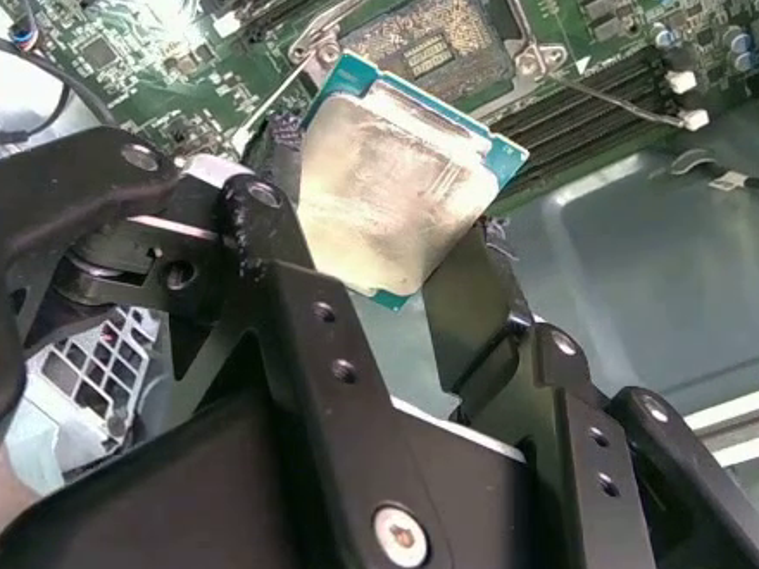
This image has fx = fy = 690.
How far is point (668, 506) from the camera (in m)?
0.099
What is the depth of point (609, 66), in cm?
29.2
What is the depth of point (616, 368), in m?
0.241
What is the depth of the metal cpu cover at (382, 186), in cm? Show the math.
Physical size: about 4.1 cm
Edges: (304, 142), (464, 233)
Apparent size = sqrt((464 - 304)^2 + (233 - 142)^2) = 184 px
Depth = focal length * physical size / apparent size = 690 * 4.1 / 184 = 15.4 cm
